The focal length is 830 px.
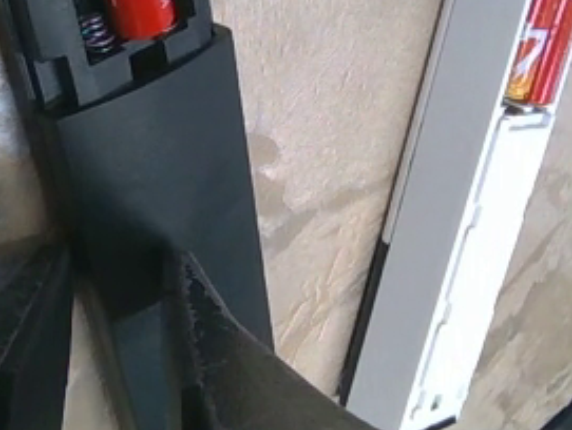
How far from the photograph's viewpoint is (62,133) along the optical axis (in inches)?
4.94

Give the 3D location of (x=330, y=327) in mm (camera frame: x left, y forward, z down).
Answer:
(-11, 224, 29)

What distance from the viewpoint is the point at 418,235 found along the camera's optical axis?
0.213 metres

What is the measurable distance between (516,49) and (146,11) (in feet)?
0.326

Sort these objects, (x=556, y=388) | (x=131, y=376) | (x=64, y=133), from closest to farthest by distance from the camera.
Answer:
(x=64, y=133)
(x=131, y=376)
(x=556, y=388)

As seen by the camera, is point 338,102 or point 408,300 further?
point 408,300

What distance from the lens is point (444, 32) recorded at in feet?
0.655

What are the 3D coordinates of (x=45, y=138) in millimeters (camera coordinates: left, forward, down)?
(38, 127, -12)

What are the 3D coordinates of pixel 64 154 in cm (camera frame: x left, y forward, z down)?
(3.5, 12.8, -0.9)

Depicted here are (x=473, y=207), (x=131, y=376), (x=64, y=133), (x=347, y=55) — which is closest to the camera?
(x=64, y=133)

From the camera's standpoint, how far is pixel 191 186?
0.149 meters

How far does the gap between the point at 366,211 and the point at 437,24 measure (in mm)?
49

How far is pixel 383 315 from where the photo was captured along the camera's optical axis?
0.224 metres

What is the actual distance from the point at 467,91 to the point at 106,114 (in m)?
0.099

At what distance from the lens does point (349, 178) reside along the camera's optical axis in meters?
0.203

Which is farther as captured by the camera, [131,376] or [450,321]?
[450,321]

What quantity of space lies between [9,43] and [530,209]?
20.2 centimetres

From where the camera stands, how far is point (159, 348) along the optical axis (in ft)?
0.530

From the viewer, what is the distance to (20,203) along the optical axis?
13.8 centimetres

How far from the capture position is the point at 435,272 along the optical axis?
21.1 centimetres

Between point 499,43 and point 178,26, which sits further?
point 499,43

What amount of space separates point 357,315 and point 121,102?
0.120m

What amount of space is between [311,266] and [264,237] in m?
0.022
